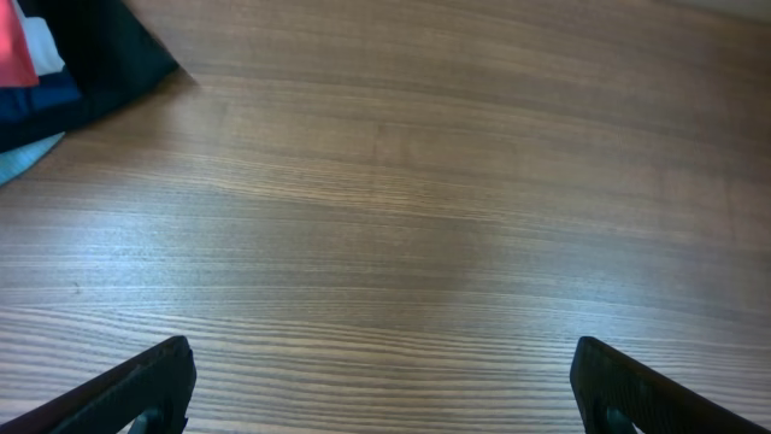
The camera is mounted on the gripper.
**The red cloth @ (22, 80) is the target. How far do I shift sideways and vertically to align, in centimeters? Format: JSON Count left and down as positive.**
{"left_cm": 26.3, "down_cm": -3.8}

**How much distance separates the camera from the red cloth, in centimeters? Format: JSON**
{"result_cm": 28.1}

